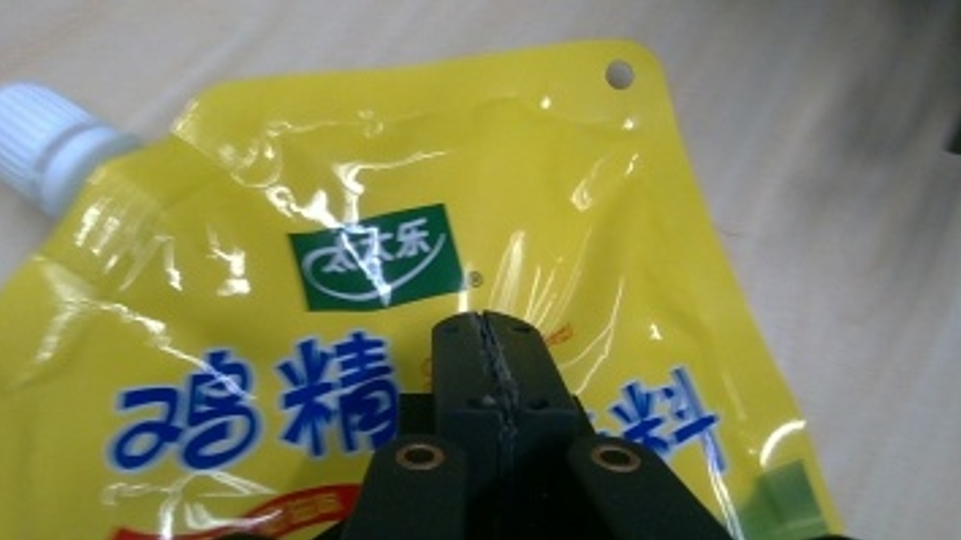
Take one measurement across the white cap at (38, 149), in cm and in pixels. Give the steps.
Actual size ≈ 2.0 cm
Edge pixels: (10, 186), (73, 105)
Size in the image = √((73 - 10)² + (186 - 105)²) = 103 px
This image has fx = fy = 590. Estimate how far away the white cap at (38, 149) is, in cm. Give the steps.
Distance = focal length · actual size / size in the image = 590 · 2.0 / 103 = 11.5 cm
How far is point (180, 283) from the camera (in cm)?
9.2
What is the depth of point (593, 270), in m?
0.11
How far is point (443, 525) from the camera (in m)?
0.06
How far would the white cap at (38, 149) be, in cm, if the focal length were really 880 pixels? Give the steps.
Distance = focal length · actual size / size in the image = 880 · 2.0 / 103 = 17.1 cm
